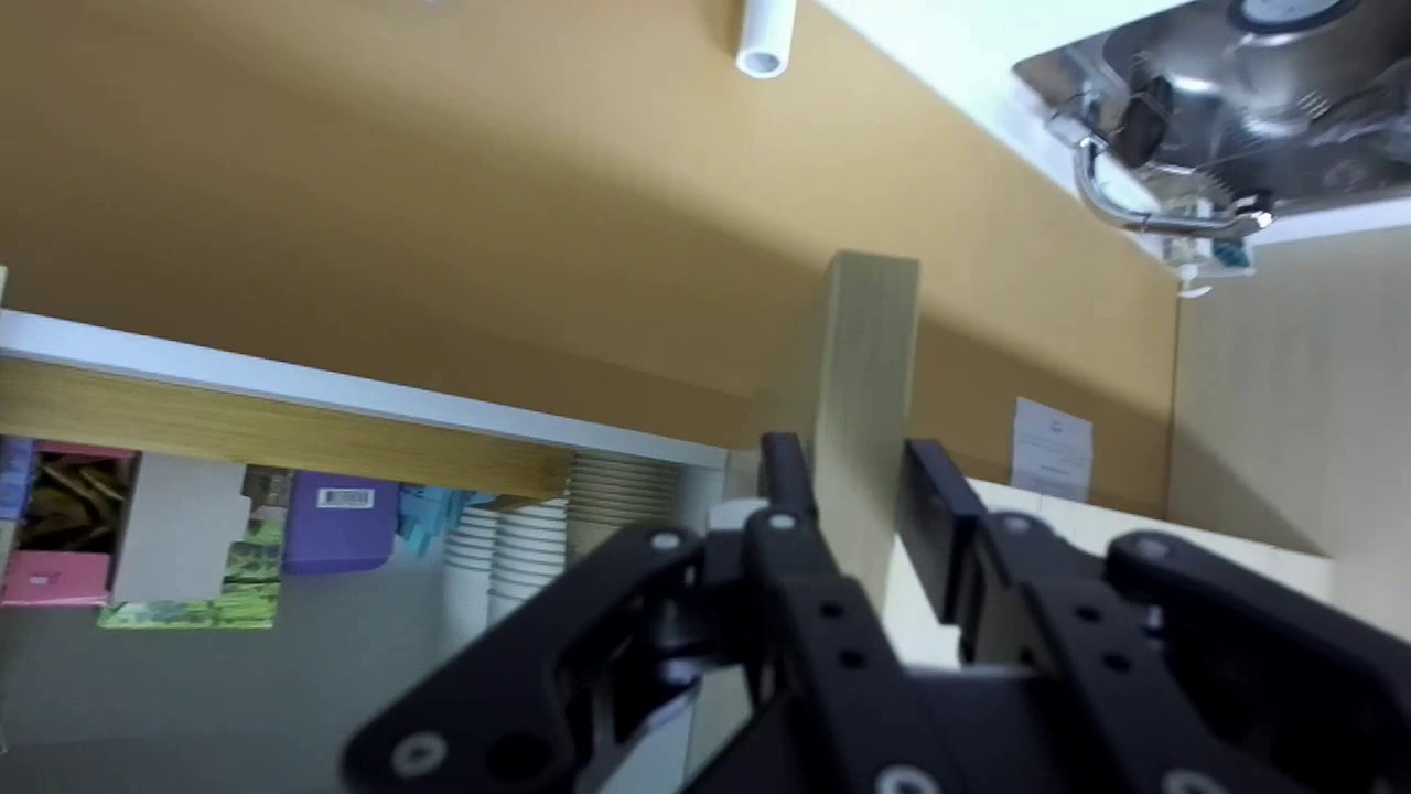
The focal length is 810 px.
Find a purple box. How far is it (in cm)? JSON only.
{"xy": [340, 527], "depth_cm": 52.3}
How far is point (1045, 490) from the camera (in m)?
1.490
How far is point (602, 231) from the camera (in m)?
0.849
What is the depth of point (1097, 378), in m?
1.645
